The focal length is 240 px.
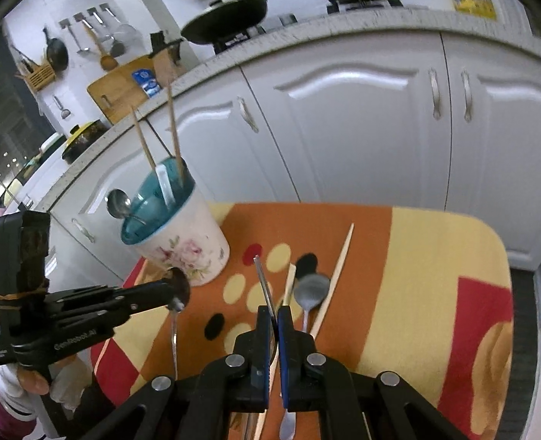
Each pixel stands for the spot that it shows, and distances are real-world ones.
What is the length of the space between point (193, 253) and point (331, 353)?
0.618ft

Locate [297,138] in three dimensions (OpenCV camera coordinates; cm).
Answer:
(7.0, -21.2, 58.4)

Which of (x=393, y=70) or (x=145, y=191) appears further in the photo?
(x=393, y=70)

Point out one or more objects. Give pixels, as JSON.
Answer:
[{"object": "fork", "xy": [265, 288]}]

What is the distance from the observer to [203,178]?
0.879m

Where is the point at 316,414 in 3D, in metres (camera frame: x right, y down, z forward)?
(0.040, 0.160, 0.146)

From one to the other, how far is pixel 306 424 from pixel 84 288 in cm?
24.1

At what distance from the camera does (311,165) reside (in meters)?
0.632

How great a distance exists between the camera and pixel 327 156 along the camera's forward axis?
586 millimetres

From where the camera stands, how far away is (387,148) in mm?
486

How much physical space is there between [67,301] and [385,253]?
0.319 metres

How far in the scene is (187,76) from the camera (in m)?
0.517

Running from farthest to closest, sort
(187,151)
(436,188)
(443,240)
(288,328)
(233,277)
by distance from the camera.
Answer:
1. (187,151)
2. (436,188)
3. (233,277)
4. (443,240)
5. (288,328)

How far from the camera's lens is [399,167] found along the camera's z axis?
50.3 cm

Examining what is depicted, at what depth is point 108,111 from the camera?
2.657 ft

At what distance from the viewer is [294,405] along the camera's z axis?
0.185 feet

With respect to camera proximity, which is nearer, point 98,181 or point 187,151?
point 98,181

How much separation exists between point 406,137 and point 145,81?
1111 mm
